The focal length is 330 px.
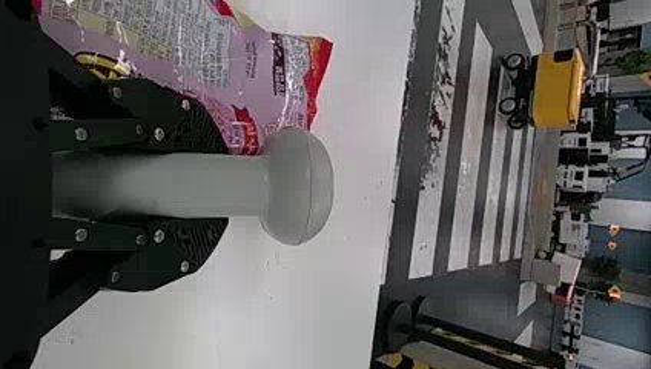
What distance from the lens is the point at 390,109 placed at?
0.48 meters

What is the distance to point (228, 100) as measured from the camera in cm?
22.0

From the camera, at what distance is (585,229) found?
7424mm

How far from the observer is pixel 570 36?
612.8 cm

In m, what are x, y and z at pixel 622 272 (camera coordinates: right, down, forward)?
(9.047, 2.785, 10.253)

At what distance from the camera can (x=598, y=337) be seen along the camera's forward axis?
1054.0 centimetres

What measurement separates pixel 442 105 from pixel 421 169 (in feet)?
1.89

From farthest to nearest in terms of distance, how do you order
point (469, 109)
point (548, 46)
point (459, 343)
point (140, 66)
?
point (548, 46) → point (469, 109) → point (459, 343) → point (140, 66)

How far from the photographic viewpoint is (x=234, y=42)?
0.738 ft

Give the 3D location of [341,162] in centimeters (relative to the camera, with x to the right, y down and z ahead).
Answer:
(1.3, -2.5, 40.6)

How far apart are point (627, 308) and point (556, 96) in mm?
10714

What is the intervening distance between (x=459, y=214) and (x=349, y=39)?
2.84 m

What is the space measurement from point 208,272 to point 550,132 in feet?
24.78

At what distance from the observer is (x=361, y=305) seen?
46.4 cm

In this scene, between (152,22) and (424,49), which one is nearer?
(152,22)

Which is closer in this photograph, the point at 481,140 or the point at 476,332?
the point at 476,332

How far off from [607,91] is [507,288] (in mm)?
5400

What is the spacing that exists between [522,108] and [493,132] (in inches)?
17.48

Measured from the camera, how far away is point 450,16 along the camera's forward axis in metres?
2.51

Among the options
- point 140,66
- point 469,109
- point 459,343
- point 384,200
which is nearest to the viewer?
point 140,66

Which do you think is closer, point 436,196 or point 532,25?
point 436,196

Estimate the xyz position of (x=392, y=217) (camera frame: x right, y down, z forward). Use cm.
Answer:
(37.5, 21.0, 203.4)

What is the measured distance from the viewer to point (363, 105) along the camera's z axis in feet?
1.42
